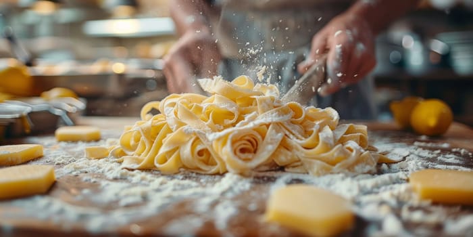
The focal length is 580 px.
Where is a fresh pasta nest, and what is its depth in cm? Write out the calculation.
Pixel: (243, 135)
Edges: (126, 128), (367, 139)
Apparent size = √((367 - 126)² + (139 - 128)²) = 241 px
Real size ≈ 28.2 cm
Distance from the camera = focal length · real size / apparent size = 580 · 28.2 / 241 = 67.9 cm
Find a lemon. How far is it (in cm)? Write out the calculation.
Pixel: (431, 117)
Edges: (411, 121), (452, 113)
Apparent size = √((452 - 411)² + (121 - 113)²) = 42 px
Real size ≈ 6.4 cm
Distance from the camera = focal length · real size / apparent size = 580 · 6.4 / 42 = 88.4 cm
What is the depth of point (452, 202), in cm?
56.6
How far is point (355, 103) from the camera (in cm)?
112.7
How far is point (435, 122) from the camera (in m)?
0.861
